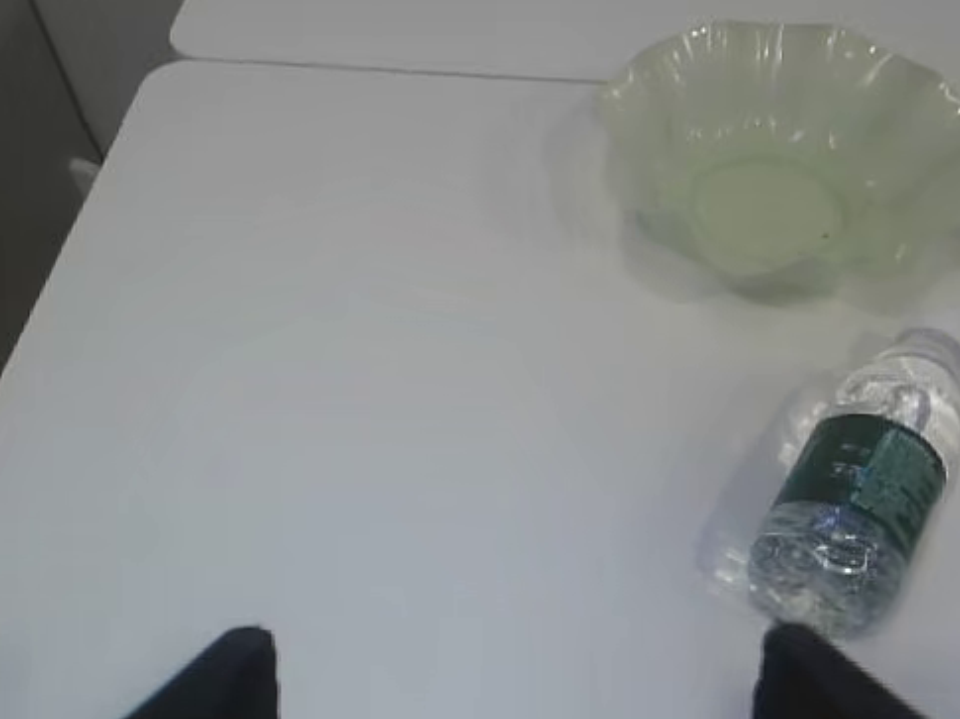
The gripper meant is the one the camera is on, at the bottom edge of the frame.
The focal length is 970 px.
> Give me the depth of the bottle seen at (848, 494). (in millimeters)
The bottle seen at (848, 494) sits about 396mm away.
> Tell me which way, left or right, the TCP should go for the bottle seen at (848, 494).
The answer is right.
